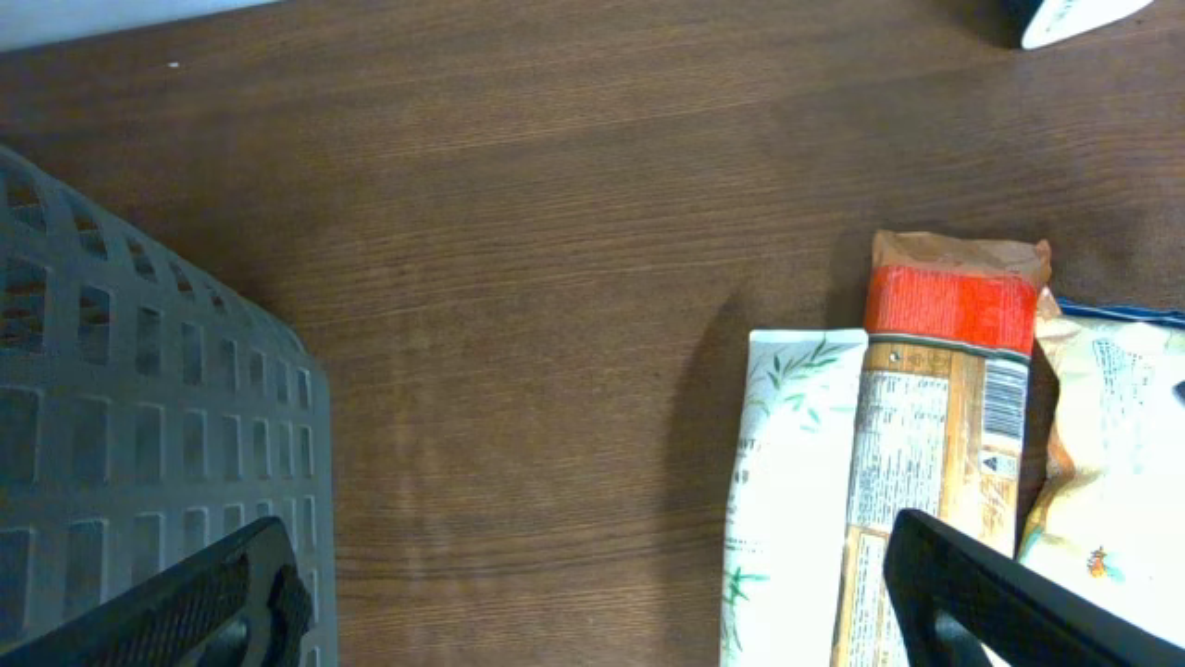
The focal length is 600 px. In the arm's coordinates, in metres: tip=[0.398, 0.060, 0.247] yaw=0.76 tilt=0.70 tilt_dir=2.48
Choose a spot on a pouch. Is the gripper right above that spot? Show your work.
Pouch: pixel (797, 484)
Going straight down, the gripper lands at: (645, 499)
Error right in the image ≈ 0.076 m
Error up in the image ≈ 0.009 m
Image right, in the arm's axes = (cos(yaw), sin(yaw)) = (cos(0.76), sin(0.76)) = (0.725, 0.689)
Image up, in the arm's axes = (-sin(yaw), cos(yaw)) = (-0.689, 0.725)
Move = error right × image right + error up × image up = 0.076 × (0.725, 0.689) + 0.009 × (-0.689, 0.725) = (0.049, 0.059) m
Target = tip + move = (0.398, 0.060) + (0.049, 0.059) = (0.447, 0.119) m
Length of the move = √(0.049² + 0.059²) = 0.077 m
Lined up (within 0.02 m)? 0.077 ≥ 0.02, so no
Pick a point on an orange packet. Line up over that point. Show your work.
Orange packet: pixel (945, 408)
Going straight down, the gripper lands at: (645, 499)
Error right in the image ≈ 0.152 m
Error up in the image ≈ 0.047 m
Image right, in the arm's axes = (cos(yaw), sin(yaw)) = (cos(0.76), sin(0.76)) = (0.725, 0.689)
Image up, in the arm's axes = (-sin(yaw), cos(yaw)) = (-0.689, 0.725)
Move = error right × image right + error up × image up = 0.152 × (0.725, 0.689) + 0.047 × (-0.689, 0.725) = (0.078, 0.139) m
Target = tip + move = (0.398, 0.060) + (0.078, 0.139) = (0.476, 0.199) m
Length of the move = √(0.078² + 0.139²) = 0.159 m
Lined up to begin with (within 0.02 m)? 0.159 ≥ 0.02, so no
